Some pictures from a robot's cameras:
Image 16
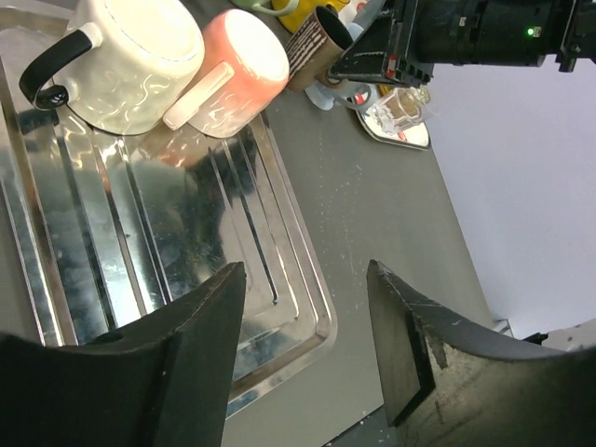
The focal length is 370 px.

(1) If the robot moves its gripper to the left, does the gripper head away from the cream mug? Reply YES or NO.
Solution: NO
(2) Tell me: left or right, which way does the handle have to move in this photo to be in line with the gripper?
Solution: right
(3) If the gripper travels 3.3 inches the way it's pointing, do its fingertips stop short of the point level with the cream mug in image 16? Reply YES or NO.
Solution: YES
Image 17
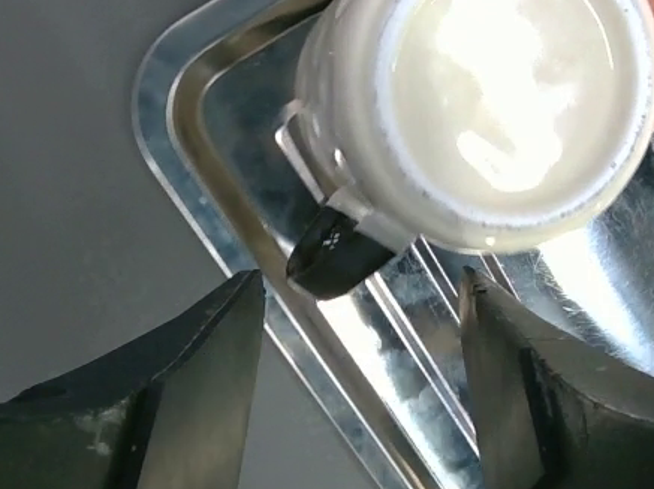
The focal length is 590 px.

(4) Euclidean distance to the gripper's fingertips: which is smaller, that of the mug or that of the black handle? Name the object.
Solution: the black handle
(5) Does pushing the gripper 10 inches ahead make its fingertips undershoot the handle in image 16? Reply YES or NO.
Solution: NO
